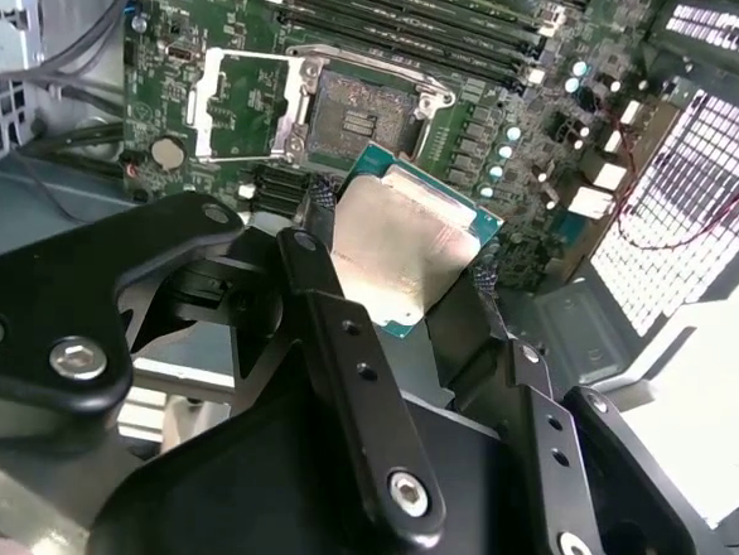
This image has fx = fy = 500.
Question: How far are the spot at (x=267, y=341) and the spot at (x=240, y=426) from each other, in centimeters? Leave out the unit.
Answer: 4.3

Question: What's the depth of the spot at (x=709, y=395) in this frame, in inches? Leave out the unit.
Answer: 9.7

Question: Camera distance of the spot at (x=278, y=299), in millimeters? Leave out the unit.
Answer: 105

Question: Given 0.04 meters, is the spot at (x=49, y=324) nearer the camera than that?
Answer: no

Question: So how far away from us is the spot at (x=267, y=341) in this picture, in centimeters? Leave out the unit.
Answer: 10.9

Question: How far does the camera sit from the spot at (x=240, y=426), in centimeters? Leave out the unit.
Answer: 6.7

